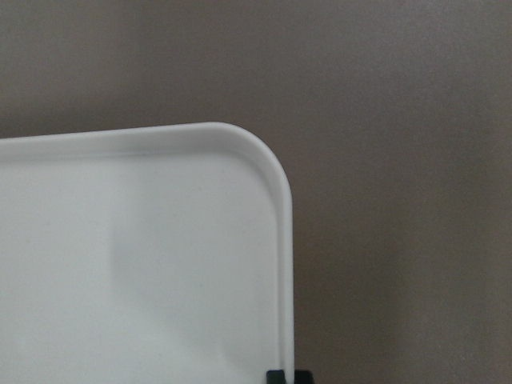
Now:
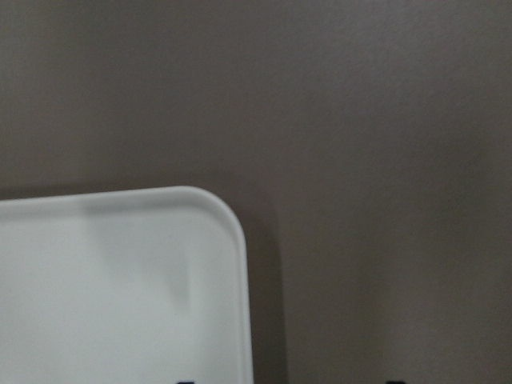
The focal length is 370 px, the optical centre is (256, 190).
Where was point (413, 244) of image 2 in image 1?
[479, 214]
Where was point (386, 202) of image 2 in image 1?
[457, 174]
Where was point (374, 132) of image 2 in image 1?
[450, 110]
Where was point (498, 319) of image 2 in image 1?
out of view
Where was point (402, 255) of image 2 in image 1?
[468, 224]
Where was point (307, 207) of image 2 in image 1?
[382, 175]
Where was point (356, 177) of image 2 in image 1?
[430, 150]
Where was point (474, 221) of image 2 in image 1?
out of view
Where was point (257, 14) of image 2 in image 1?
out of view
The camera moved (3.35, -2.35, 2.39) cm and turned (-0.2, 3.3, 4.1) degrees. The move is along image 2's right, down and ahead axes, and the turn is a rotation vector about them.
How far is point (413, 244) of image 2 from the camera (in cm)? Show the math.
In image 1: (479, 214)
Lens distortion: small
With the camera's turn undone = (479, 214) rotated by (0.2, -3.3, -4.1) degrees = (452, 197)
Disparity in y = 197 - 244 = -47 px
Pixels from centre = 197 - 190 = 7 px
Depth = (focal length * move down - pixels from centre * move ahead) / disparity = (370 * (-2.35) - 7 * 2.39) / (-47) = (-869.5 - 16.73) / (-47) = -886.23 / (-47) = 18.9 cm
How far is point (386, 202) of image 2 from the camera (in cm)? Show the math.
In image 1: (457, 174)
Lens distortion: small
With the camera's turn undone = (457, 174) rotated by (0.2, -3.3, -4.1) degrees = (429, 160)
Disparity in x = 429 - 386 = 43 px
Pixels from centre = 429 - 256 = 173 px
Depth = (focal length * move right - pixels from centre * move ahead) / disparity = (370 * 3.35 - 173 * 2.39) / 43 = (1239.5 - 413.47) / 43 = 826.03 / 43 = 19.2 cm
